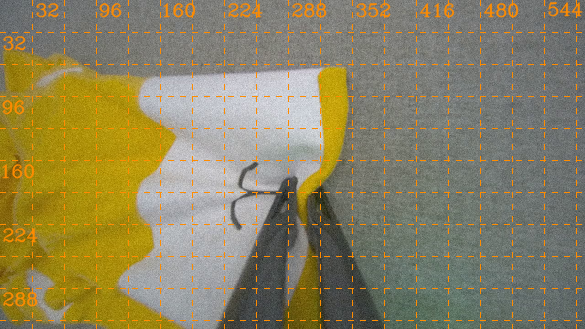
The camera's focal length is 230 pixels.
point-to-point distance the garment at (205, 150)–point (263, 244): 6 centimeters
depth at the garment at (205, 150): 11 centimeters
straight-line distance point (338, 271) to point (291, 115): 6 centimeters
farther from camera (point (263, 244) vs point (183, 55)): point (183, 55)
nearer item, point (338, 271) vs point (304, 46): point (338, 271)
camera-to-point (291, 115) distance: 9 centimeters
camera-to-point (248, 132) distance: 9 centimeters
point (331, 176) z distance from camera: 9 centimeters
